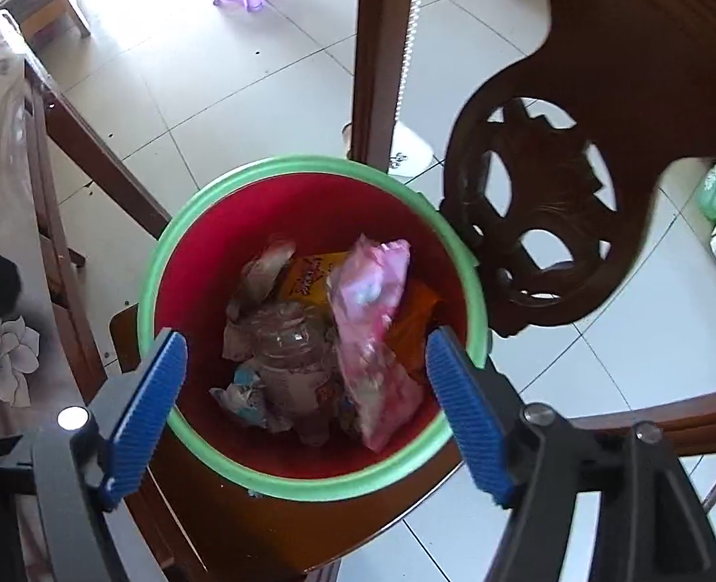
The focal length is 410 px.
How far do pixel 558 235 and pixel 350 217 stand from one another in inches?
7.11

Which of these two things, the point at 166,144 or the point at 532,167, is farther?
the point at 166,144

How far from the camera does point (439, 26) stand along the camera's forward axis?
1.230 metres

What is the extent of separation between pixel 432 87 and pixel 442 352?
122.8cm

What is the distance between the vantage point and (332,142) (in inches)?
42.84

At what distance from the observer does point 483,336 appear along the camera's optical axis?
262 mm

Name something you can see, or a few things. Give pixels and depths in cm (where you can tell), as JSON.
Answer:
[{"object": "bin", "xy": [311, 330], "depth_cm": 32.6}, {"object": "chair", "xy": [645, 89], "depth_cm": 13.8}, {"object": "pink wrapper", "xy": [368, 336], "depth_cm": 31.2}, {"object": "clear bottle", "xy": [291, 370]}]

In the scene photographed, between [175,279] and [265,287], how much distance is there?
0.090 m

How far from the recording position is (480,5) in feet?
4.146

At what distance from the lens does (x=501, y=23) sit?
4.045 feet

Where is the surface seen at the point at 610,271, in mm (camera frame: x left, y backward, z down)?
(-149, -209, -5)

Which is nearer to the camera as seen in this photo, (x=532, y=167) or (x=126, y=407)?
(x=126, y=407)

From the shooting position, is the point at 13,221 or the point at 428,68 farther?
the point at 428,68

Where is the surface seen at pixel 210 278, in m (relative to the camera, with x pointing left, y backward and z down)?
(0.126, -0.340, -0.009)

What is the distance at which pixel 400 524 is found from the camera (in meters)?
0.809

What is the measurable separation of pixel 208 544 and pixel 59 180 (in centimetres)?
127.7

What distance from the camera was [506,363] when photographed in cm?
91.2

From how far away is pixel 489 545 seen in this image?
782mm
